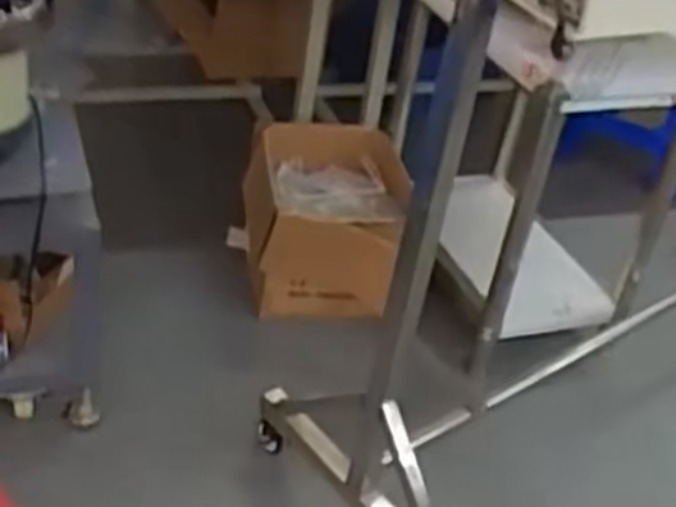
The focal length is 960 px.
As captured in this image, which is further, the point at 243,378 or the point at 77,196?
the point at 243,378

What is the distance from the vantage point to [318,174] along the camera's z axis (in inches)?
94.18

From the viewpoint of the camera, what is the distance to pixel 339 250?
216.5 cm

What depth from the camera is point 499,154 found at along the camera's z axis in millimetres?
2696

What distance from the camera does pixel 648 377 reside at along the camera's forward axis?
90.73 inches

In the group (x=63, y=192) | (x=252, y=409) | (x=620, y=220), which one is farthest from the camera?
(x=620, y=220)

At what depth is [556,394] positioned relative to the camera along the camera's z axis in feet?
7.28

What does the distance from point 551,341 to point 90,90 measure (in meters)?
1.39

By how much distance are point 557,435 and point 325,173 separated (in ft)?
2.70

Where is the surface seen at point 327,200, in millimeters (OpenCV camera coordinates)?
(-27, -128, 2308)

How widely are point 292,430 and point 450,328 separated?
0.64m

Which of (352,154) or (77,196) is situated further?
(352,154)

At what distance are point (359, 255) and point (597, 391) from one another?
646 millimetres

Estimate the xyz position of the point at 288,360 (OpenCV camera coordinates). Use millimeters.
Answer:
(-110, 235, 2135)

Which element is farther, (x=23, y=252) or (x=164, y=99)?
(x=164, y=99)

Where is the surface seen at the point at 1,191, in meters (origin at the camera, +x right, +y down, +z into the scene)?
(-0.585, -0.107, 1.639)

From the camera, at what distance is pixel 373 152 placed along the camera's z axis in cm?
244.1

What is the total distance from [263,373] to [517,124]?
982 millimetres

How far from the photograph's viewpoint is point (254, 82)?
2894mm

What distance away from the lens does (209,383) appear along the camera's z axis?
2105mm

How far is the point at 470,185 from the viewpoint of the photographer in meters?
2.71

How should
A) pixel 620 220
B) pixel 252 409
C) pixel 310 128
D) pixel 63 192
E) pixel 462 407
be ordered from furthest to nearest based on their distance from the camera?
1. pixel 620 220
2. pixel 310 128
3. pixel 252 409
4. pixel 462 407
5. pixel 63 192

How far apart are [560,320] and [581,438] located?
0.28 m
